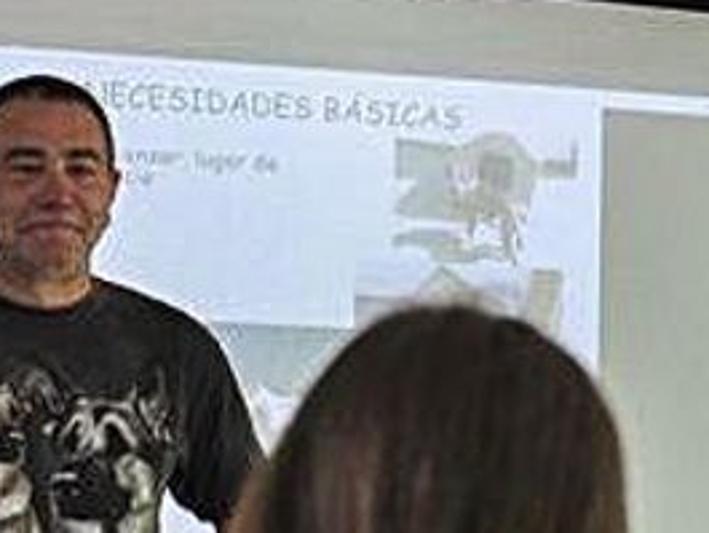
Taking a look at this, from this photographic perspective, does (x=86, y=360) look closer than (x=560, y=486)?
No

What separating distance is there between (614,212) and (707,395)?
0.43m

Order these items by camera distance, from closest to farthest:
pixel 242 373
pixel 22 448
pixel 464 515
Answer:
1. pixel 464 515
2. pixel 22 448
3. pixel 242 373

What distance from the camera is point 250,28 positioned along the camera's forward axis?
571 centimetres

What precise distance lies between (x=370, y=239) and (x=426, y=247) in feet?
0.39

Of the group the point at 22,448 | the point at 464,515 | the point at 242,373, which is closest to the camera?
the point at 464,515

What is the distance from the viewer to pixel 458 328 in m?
1.33

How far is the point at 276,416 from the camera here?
564cm

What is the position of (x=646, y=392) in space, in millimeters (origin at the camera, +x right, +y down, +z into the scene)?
(607, 261, 5910)

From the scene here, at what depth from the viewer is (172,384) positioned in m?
2.93

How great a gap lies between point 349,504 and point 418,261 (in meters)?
4.49

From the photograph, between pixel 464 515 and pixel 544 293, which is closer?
pixel 464 515

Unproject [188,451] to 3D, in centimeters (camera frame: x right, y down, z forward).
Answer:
(-17, 19, 296)

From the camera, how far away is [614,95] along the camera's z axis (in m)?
5.94

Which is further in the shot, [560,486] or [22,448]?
[22,448]

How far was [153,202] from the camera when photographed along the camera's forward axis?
220 inches

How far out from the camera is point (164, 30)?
5.66 metres

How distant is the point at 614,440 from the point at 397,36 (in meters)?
4.51

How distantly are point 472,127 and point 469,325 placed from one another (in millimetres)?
4507

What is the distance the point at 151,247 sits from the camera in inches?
220

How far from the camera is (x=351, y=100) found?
227 inches

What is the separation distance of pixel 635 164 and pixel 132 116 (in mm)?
1076

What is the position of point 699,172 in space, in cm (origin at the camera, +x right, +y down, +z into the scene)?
(73, -20, 599)
